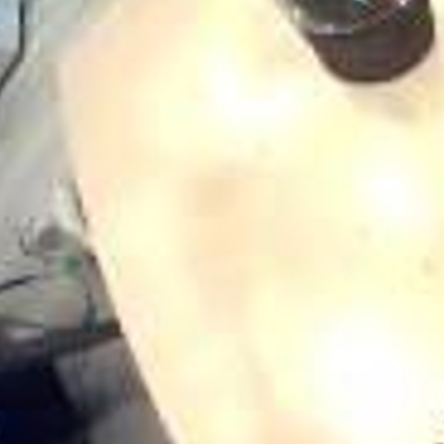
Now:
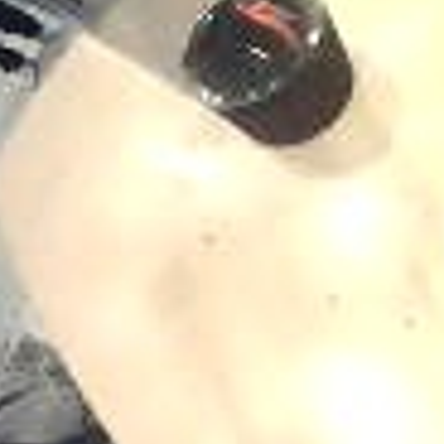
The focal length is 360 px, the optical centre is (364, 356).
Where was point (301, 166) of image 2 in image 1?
[365, 106]
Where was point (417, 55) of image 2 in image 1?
out of view
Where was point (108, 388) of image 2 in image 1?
[129, 274]
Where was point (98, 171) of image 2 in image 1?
[171, 70]
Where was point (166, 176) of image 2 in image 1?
[236, 88]
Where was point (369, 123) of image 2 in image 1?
[438, 81]
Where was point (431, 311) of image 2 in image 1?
out of view
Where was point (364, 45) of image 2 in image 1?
out of view
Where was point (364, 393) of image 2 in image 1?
[369, 328]
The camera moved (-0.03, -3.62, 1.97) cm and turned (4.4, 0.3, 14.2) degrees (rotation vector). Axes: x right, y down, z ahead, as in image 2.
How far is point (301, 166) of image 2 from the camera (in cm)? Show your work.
Match in image 1: (365, 106)
Lens distortion: too large to triangulate
Estimated depth ≈ 30.4 cm
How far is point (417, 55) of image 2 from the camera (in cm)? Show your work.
Match in image 1: out of view, so can't triangulate
Estimated depth ≈ 26.5 cm
